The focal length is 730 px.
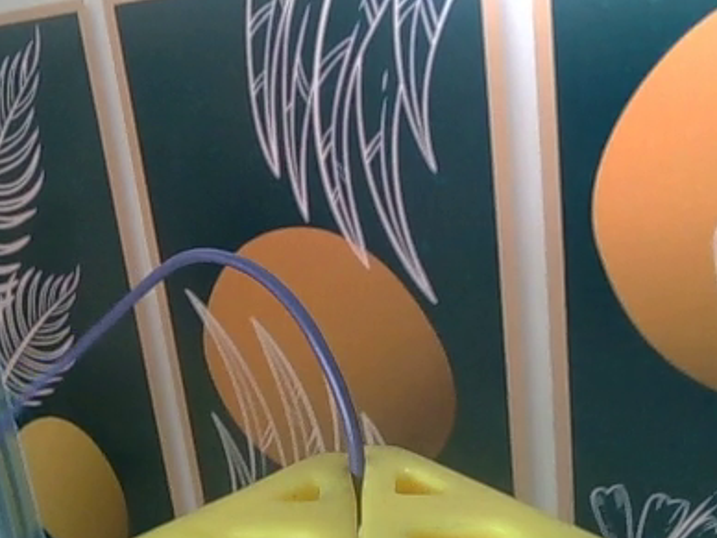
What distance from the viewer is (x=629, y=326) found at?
18.84 inches

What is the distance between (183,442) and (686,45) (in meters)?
0.546

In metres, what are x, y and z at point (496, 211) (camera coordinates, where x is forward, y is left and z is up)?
(0.493, -0.093, 0.039)

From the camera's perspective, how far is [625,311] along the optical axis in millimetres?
477

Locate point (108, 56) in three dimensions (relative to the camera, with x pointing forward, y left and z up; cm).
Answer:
(59.8, 21.1, 17.9)

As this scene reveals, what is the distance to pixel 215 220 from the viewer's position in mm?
602

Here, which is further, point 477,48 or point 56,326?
point 56,326

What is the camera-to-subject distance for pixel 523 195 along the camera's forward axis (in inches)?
18.93

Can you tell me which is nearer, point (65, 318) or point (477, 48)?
point (477, 48)

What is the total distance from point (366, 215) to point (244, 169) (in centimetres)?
11.0

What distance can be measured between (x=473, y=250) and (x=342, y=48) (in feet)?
0.551

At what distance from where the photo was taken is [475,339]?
53.1 centimetres

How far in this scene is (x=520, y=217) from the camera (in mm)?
487

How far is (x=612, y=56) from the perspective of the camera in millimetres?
429

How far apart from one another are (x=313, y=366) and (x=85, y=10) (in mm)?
354

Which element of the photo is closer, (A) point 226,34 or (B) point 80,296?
(A) point 226,34

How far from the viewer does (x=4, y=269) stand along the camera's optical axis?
0.748 meters

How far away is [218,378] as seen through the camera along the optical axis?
0.659 meters

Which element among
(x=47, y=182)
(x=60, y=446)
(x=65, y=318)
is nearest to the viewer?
(x=47, y=182)

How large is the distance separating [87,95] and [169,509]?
0.415 meters

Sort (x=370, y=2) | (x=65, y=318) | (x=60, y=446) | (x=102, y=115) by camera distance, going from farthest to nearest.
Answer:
(x=60, y=446) → (x=65, y=318) → (x=102, y=115) → (x=370, y=2)

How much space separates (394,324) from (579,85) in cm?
22.0

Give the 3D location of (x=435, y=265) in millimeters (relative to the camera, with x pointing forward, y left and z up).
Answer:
(526, -55, 3)
